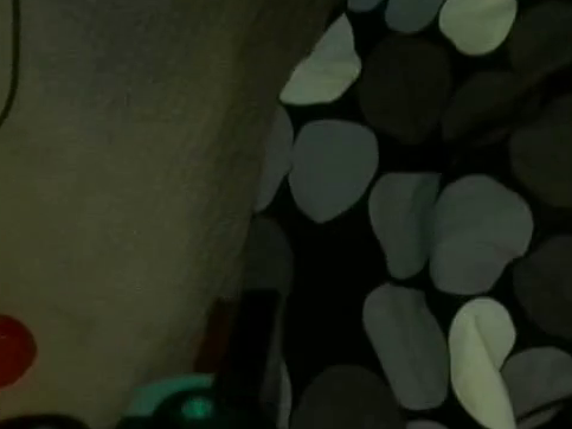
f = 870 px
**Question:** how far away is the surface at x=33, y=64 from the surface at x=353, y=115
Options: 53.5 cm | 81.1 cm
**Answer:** 81.1 cm

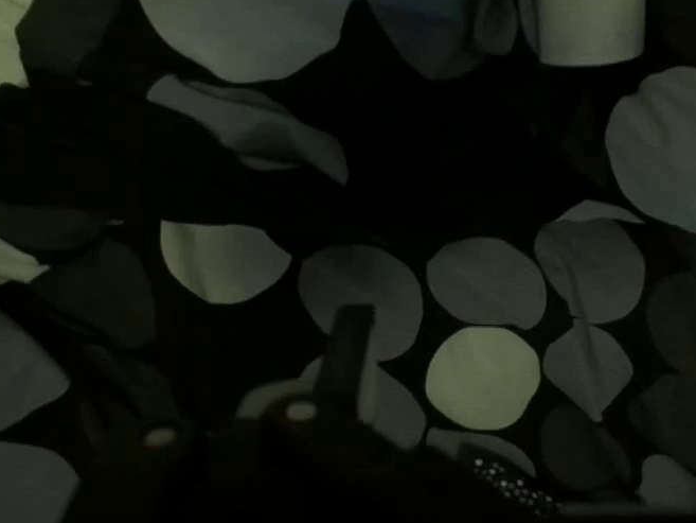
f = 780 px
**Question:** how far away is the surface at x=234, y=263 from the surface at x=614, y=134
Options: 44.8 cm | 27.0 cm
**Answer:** 27.0 cm

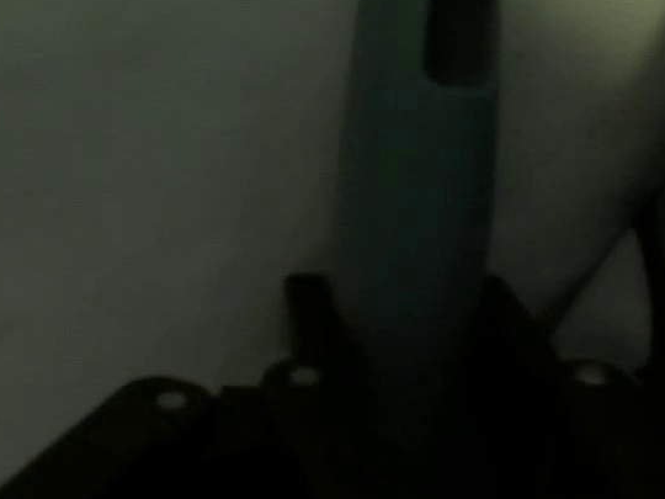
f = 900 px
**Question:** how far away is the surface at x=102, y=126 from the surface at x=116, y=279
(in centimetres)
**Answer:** 2.8 cm.

